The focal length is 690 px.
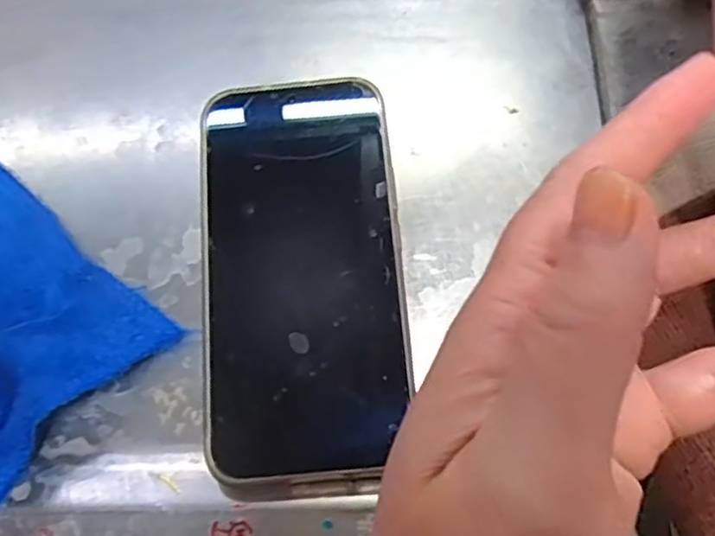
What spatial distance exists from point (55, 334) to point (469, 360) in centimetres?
18.2

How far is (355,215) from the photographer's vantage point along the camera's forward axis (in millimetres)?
267

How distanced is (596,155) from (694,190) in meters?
0.037

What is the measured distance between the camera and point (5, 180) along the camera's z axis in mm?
292

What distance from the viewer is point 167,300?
0.896ft

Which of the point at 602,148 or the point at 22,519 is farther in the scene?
the point at 22,519

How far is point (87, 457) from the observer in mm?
255

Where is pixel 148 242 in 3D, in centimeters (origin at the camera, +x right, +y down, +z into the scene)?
(-8.5, -1.0, 28.1)

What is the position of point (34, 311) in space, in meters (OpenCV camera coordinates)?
(-0.125, 0.017, 0.268)

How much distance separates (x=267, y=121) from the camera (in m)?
0.282

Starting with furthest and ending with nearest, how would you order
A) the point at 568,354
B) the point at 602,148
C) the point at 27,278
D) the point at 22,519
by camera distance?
the point at 27,278 → the point at 22,519 → the point at 602,148 → the point at 568,354

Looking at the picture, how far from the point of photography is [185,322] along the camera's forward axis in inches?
10.62

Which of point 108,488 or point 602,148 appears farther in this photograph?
point 108,488

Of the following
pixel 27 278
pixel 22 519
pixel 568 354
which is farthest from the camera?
pixel 27 278

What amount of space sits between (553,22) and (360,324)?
0.544 ft

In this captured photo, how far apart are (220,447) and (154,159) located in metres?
0.125

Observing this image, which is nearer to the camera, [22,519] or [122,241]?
[22,519]

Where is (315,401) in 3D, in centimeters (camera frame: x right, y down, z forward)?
(-1.5, 4.8, 24.6)

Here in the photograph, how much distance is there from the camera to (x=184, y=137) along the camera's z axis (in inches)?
11.67

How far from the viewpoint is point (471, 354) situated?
14.5 cm

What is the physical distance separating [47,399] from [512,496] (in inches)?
7.26

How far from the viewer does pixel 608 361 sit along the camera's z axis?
0.121 meters
